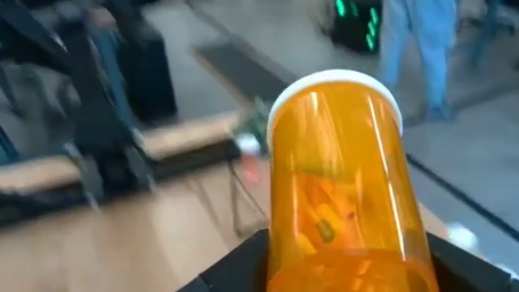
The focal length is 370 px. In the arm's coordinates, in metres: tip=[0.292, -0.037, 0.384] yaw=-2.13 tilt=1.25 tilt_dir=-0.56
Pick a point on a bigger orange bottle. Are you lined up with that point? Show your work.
Bigger orange bottle: pixel (346, 200)
Spot straight below the gripper: (336, 247)
Offset right in the picture ≈ -0.001 m
Offset up in the picture ≈ -0.006 m (as if seen from straight overhead; perspective puts the point's pixel above the landing spot)
Picture right, in the arm's axes = (cos(yaw), sin(yaw)) = (cos(-2.13), sin(-2.13)) = (-0.531, -0.848)
Picture up, in the arm's axes = (-sin(yaw), cos(yaw)) = (0.848, -0.531)
Move = offset right × picture right + offset up × picture up = -0.001 × (-0.531, -0.848) + (-0.006) × (0.848, -0.531) = (-0.005, 0.004) m
Goal = tip + move = (0.292, -0.037) + (-0.005, 0.004) = (0.287, -0.033) m
Length of the move = √((-0.005)² + 0.004²) = 0.006 m
Lined up (within 0.02 m)? 0.006 < 0.02, so yes
